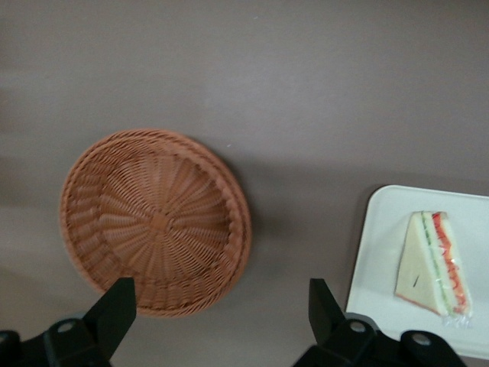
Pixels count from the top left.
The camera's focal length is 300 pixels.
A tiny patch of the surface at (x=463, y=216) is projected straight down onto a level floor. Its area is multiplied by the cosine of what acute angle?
About 1°.
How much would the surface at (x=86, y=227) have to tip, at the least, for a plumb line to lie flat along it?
About 34°.
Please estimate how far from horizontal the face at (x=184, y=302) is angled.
About 53°.
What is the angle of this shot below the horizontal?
About 77°.
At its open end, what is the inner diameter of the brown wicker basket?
About 10.7 in.
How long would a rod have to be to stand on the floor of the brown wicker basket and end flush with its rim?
About 1.7 in.
